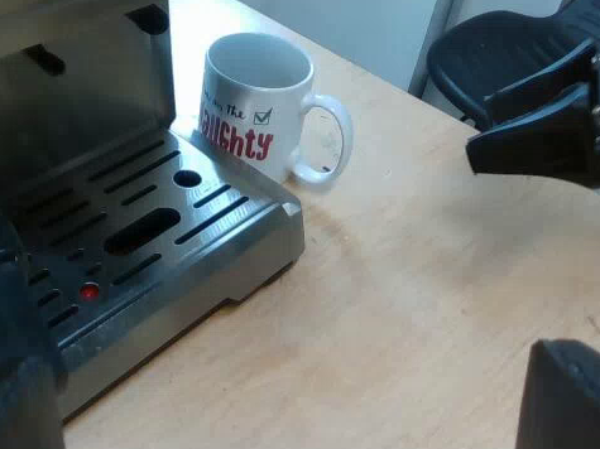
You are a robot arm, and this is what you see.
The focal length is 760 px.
Out of point (x=581, y=283) and the espresso machine @ (x=47, y=38), closest to the camera is the espresso machine @ (x=47, y=38).
Between the espresso machine @ (x=47, y=38) and the white mug @ (x=258, y=102), the distance is 26.1 centimeters.
A string stretched from point (x=44, y=83) to the black chair @ (x=513, y=52) would measure 92.2 centimeters.
